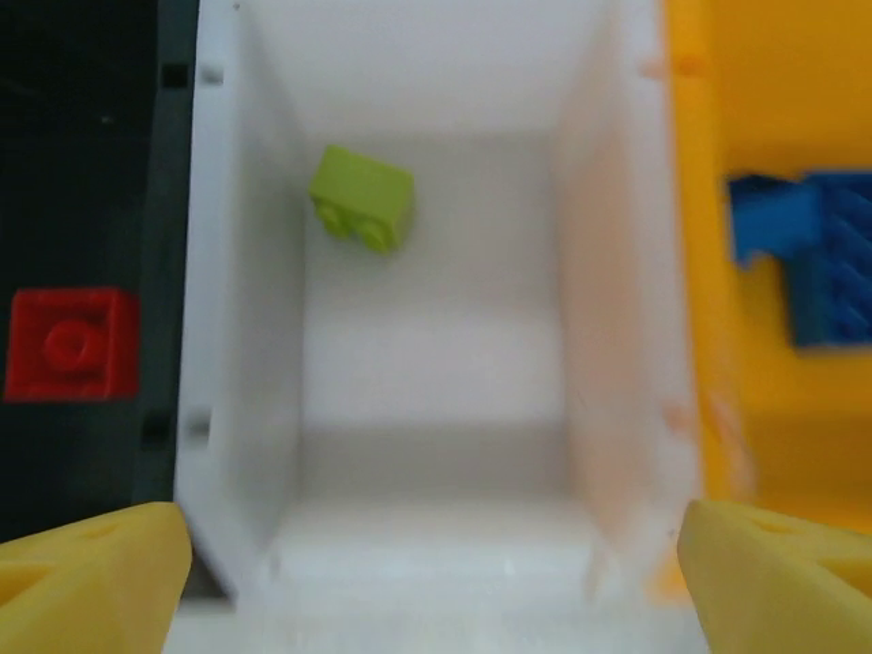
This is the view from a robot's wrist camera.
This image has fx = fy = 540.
(1) Does the right side of the frame lie nearer to the black plastic bin at pixel [82, 164] than the left side does?
[a] no
[b] yes
Solution: [a] no
(2) Of two statements, 'the orange-yellow plastic bin at pixel [777, 82] is left of the centre' and 'the orange-yellow plastic bin at pixel [777, 82] is right of the centre', which is false, the first or the second?
[a] the first
[b] the second
Solution: [a] the first
